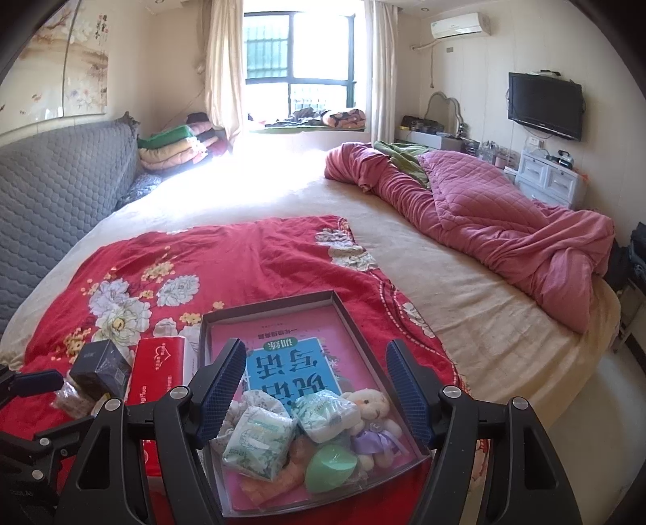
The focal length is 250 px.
* **the spot at (163, 114) rearward offset from the green egg-shaped sponge at (329, 469) (cm):** 176.1
* **the spot at (277, 444) distance to camera (cm):** 19.9
* **Distance (the green egg-shaped sponge at (329, 469), the spot at (277, 444)) (cm):** 5.6
* **Distance (the pink quilt at (505, 226), the spot at (341, 194)) (cm):** 63.8
* **measured depth of the dark shallow tray at (267, 309) (cm):** 40.4
